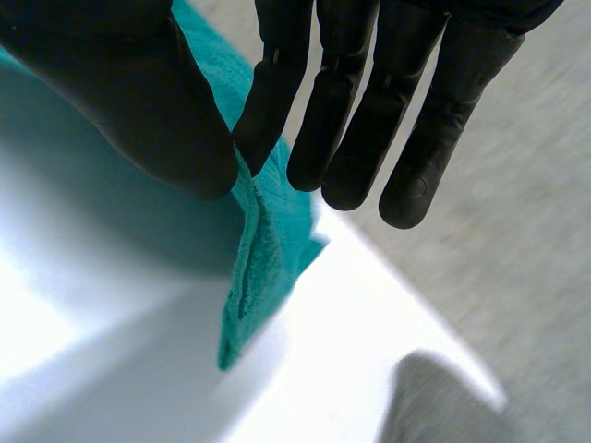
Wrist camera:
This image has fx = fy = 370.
Operator: Estimate how far from the lens pixel [135, 273] is. No need to be exact.
Robot: 10 inches
Operator: please estimate depth for pixel [126, 281]
No need to be exact.
Robot: 10 inches
Operator: From this vantage point, how far off is pixel [443, 408]? No need to be exact.
Robot: 12 inches
Operator: How far does the camera sit from pixel [97, 162]? No need to be exact.
Robot: 13 inches
Operator: From where this photo was taken, how far away is pixel [350, 280]? No need to be exact.
Robot: 19 inches
